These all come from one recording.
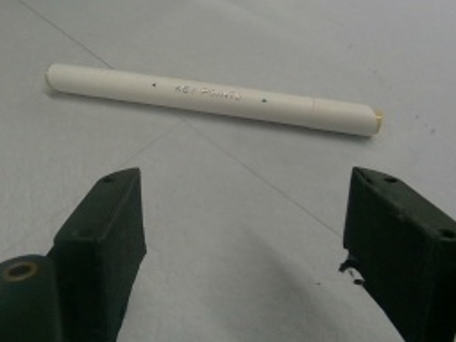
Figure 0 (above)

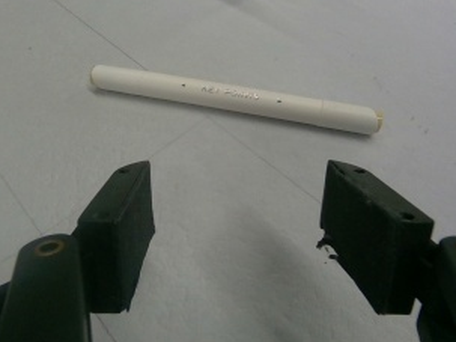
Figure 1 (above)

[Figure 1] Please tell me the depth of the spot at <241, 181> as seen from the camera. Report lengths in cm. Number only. 15
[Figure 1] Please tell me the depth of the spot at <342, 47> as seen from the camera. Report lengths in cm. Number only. 20
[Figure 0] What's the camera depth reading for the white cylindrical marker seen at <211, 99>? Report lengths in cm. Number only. 16
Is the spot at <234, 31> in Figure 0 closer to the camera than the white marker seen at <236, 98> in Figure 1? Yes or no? No
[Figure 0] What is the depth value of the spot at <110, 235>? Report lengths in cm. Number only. 7
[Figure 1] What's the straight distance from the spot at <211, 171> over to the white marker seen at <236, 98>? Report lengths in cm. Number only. 4
